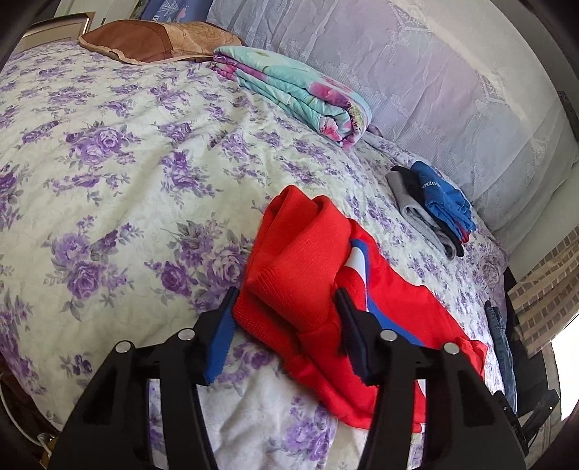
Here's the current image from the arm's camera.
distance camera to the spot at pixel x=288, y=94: 44.5 centimetres
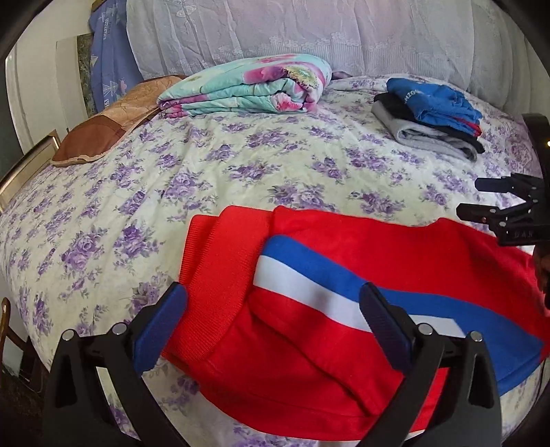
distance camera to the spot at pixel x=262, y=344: 9.2 centimetres
